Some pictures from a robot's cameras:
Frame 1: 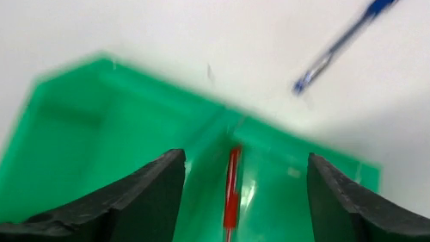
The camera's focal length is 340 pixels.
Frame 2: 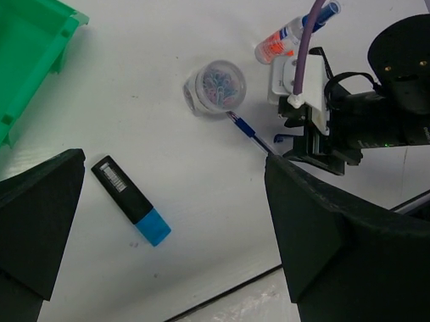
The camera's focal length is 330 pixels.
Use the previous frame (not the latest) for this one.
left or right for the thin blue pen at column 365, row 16 right
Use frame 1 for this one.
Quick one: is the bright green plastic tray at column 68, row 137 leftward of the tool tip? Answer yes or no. yes
